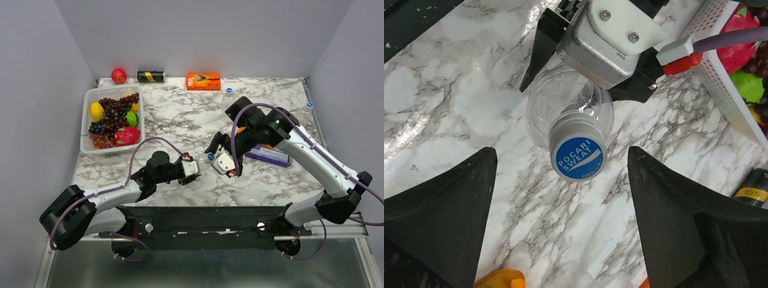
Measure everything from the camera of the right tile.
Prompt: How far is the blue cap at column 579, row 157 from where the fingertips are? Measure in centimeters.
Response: 0.9 centimeters

